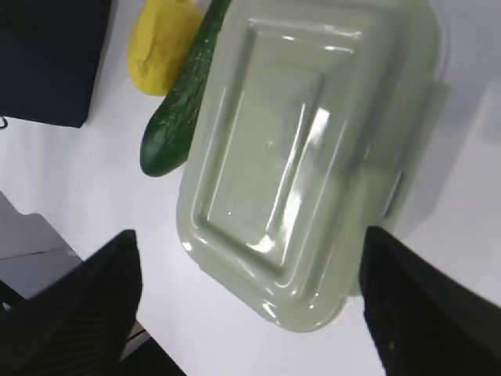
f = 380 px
Determine the displacement, expressed in the gripper frame, that brings the fingertips to the lunch box at 300,156. (Unit: centimeters) Format: JSON Use signs: + is right and down and forward.
Answer: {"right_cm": 2.2, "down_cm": -1.6, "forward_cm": 4.2}
